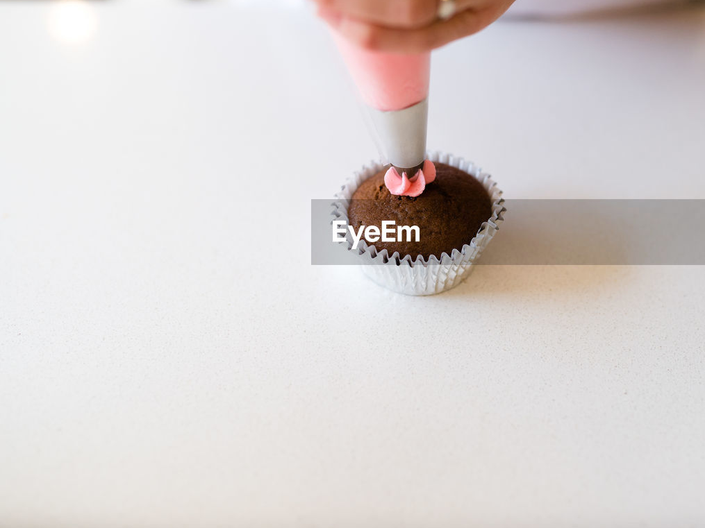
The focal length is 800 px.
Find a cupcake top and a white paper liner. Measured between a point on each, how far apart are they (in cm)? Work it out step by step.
Cupcake top: pixel (425, 211), depth ≈ 32.6 cm
White paper liner: pixel (421, 267), depth ≈ 31.8 cm
Difference across the image ≈ 2.2 cm
Depth difference = 32.6 − 31.8 = 0.8 cm
Distance = √(difference across the image² + depth difference²) = √(2.2² + 0.8²) = 2.3 cm
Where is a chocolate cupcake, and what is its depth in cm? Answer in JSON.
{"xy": [431, 215], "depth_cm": 32.6}
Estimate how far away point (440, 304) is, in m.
0.332
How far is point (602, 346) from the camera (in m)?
0.317
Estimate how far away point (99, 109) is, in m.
0.435
